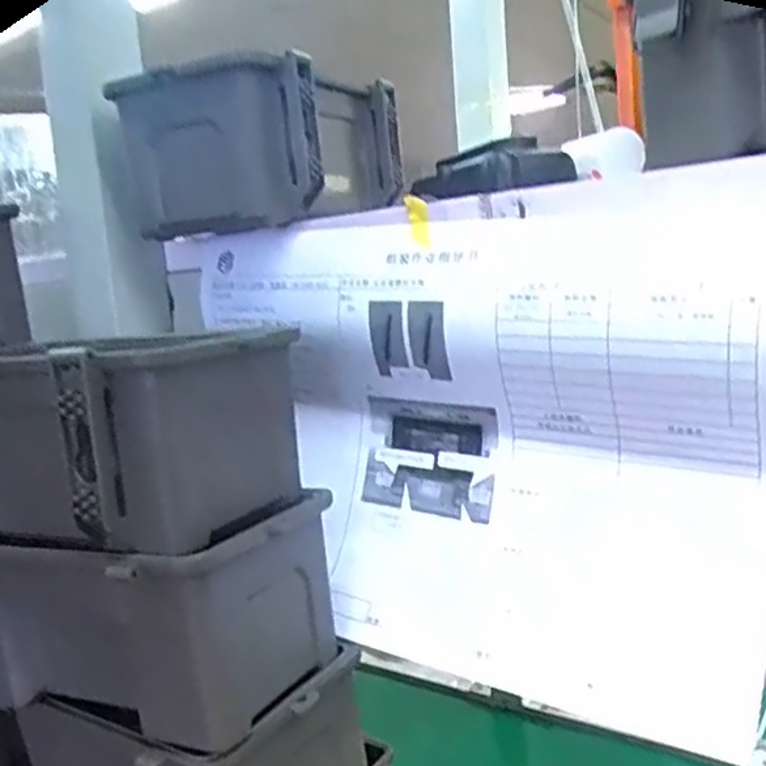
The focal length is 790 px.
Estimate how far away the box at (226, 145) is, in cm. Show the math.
Edges: (127, 158), (318, 127)
Physical span ≈ 10.2 cm
Span in pixels = √((318 - 127)² + (158 - 127)²) = 193 px
Depth = focal length · physical span / span in pixels = 790 · 10.2 / 193 = 41.8 cm
